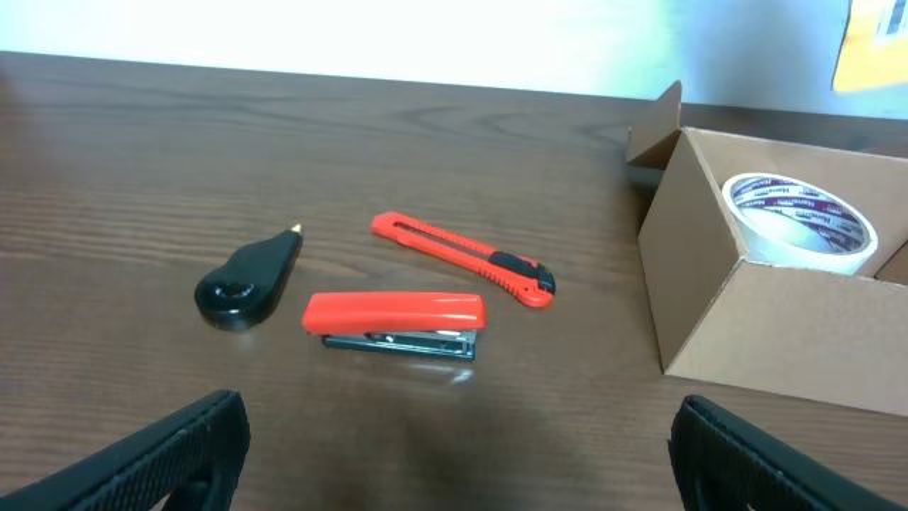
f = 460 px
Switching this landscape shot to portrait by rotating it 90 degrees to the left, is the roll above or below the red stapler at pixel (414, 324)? Above.
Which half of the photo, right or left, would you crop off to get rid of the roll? Right.
